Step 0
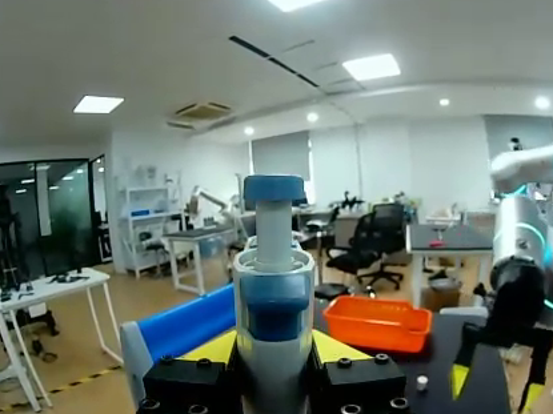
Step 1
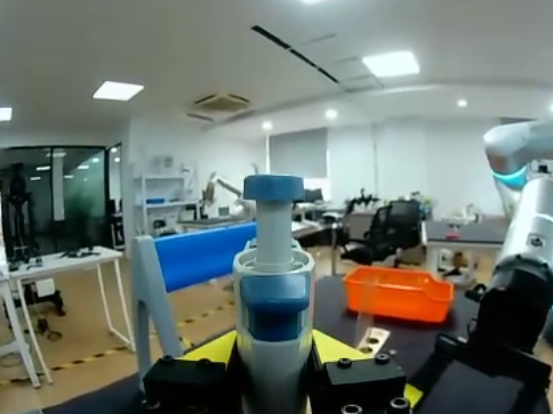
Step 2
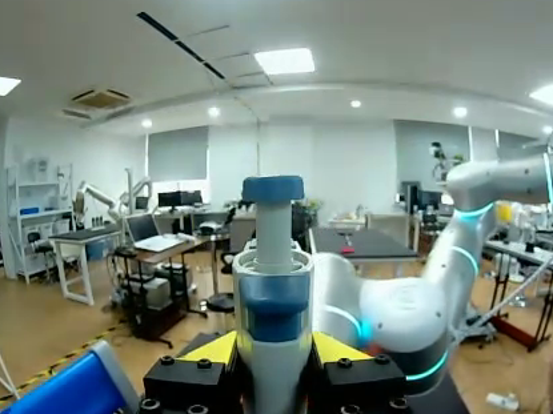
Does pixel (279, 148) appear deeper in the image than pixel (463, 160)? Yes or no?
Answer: Yes.
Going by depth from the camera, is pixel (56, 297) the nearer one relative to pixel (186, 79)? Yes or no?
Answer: Yes.
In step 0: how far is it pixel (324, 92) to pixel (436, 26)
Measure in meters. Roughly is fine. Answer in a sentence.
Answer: Measured in 3D, the distance from pixel (324, 92) to pixel (436, 26) is 2.2 m.
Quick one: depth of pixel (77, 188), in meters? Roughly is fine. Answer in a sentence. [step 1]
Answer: The depth of pixel (77, 188) is 4.7 m.
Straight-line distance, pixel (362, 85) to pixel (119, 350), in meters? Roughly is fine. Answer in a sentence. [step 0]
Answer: A straight line from pixel (362, 85) to pixel (119, 350) would be 4.3 m long.
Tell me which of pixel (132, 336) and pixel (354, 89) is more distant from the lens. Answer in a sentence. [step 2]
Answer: Between pixel (354, 89) and pixel (132, 336), the one that lies farther from the camera is pixel (354, 89).
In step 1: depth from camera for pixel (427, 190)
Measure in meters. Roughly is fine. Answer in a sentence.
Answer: The distance between the camera and pixel (427, 190) comes out to 4.8 m.
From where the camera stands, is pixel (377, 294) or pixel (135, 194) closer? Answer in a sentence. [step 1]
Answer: The nearer to the camera, of pixel (377, 294) and pixel (135, 194), is pixel (377, 294).
